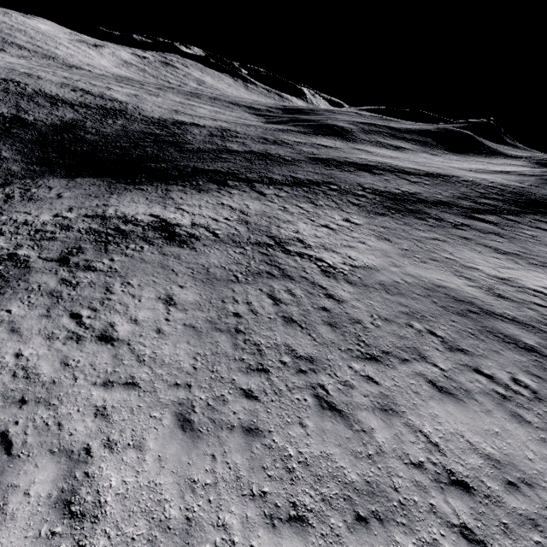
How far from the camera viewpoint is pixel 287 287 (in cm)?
1440

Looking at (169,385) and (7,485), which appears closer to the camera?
(7,485)

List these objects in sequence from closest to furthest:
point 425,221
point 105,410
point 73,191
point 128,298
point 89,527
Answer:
point 89,527 < point 105,410 < point 128,298 < point 425,221 < point 73,191

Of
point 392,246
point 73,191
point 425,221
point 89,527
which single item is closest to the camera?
point 89,527

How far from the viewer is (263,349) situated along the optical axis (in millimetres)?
10242

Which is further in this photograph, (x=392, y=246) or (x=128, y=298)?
(x=392, y=246)

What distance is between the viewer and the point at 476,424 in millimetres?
8203

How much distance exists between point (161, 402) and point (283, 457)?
3.81m

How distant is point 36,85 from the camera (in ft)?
239

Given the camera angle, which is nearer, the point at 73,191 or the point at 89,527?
the point at 89,527

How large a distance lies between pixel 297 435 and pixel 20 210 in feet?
104

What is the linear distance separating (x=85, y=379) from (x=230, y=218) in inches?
684

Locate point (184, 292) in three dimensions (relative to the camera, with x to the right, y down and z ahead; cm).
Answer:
(-437, 94, 1339)

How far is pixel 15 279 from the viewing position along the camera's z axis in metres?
13.8

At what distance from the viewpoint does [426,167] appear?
165 feet

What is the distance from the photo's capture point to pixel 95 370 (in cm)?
888

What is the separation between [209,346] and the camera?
33.5 feet

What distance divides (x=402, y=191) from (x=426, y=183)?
6.80 metres

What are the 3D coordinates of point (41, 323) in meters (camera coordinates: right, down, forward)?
(-9.18, 1.98, 10.82)

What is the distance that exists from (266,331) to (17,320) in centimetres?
993

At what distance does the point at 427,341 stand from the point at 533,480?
511cm

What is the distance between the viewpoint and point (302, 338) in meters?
11.0

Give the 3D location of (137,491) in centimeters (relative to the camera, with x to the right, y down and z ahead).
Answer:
(-300, 481, 602)
